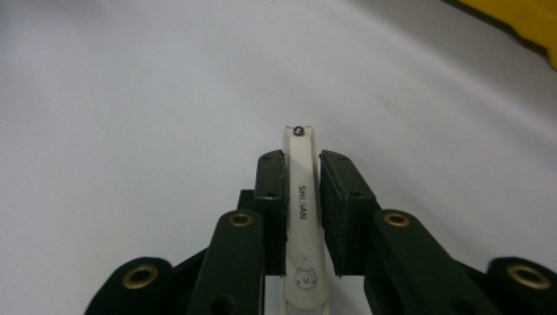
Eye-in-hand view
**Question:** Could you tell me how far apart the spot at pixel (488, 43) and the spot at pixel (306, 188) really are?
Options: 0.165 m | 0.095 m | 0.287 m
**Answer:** 0.165 m

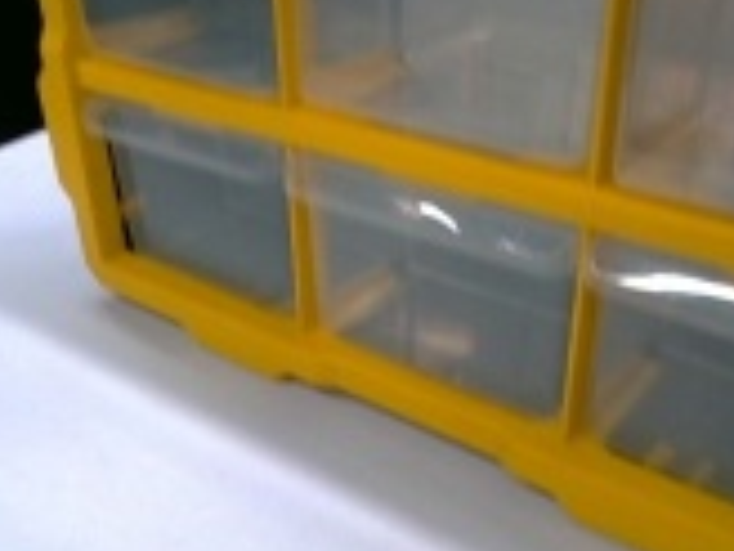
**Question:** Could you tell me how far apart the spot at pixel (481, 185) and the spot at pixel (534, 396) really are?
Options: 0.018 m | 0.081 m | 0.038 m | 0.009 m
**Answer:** 0.081 m

